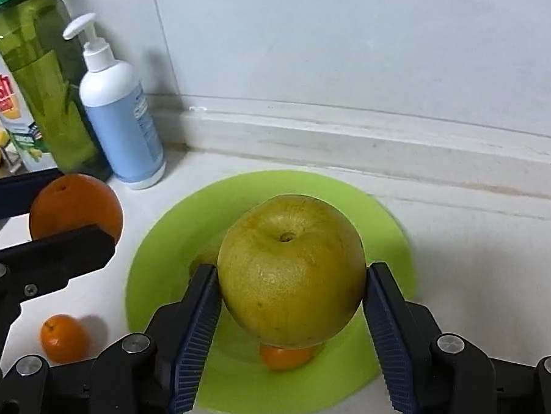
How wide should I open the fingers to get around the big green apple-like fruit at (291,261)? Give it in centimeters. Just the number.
4.5
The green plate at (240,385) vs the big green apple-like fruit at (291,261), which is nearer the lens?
big green apple-like fruit
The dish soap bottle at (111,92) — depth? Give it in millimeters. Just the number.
303
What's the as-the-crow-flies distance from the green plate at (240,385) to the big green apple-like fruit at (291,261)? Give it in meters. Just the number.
0.164
